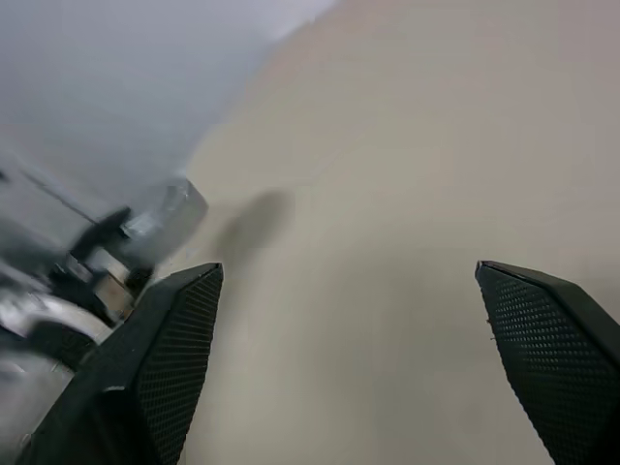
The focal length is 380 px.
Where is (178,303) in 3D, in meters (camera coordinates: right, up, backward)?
(-0.024, -0.014, -0.072)

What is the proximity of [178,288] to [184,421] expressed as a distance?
25 mm

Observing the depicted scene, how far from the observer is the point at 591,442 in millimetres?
62

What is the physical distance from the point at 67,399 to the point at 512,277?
0.287ft

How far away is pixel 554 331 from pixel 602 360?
0.011m

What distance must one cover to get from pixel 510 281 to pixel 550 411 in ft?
0.089

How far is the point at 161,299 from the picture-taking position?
2.84 inches

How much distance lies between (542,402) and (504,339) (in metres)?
0.017

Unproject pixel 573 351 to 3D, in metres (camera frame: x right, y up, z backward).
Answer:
(0.047, -0.021, -0.066)

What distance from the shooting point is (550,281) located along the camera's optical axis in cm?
7.8

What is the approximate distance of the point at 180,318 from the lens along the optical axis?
72 millimetres

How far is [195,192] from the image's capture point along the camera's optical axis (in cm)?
30.1

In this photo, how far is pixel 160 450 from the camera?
62 millimetres

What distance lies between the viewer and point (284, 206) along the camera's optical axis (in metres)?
0.369

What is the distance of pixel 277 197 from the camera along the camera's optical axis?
38.9 cm

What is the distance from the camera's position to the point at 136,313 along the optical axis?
69 millimetres

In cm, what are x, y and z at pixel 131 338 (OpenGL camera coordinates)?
(-2.9, -1.8, -6.3)
